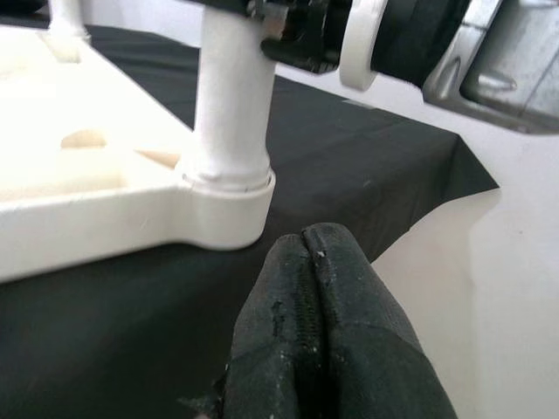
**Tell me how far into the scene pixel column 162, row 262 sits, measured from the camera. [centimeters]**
20 centimeters.

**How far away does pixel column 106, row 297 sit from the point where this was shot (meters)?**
0.17 meters.

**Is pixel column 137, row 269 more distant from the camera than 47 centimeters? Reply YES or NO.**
NO.

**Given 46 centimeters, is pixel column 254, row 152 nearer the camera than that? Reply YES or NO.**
YES.

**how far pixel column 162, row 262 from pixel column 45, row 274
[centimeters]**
6 centimeters.

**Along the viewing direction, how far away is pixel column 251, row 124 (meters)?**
0.19 meters.

